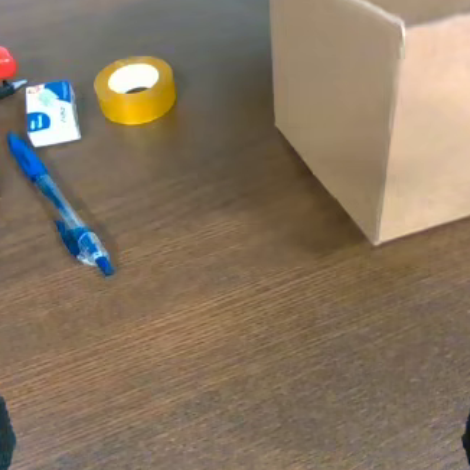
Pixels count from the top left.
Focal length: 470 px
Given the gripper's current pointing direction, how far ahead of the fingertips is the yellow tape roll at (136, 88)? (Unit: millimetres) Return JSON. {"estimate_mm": 266}
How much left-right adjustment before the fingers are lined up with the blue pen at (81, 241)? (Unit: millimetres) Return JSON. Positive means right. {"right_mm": -88}
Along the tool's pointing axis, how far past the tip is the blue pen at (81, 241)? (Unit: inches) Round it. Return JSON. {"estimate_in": 6}
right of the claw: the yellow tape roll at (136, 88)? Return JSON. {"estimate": false}
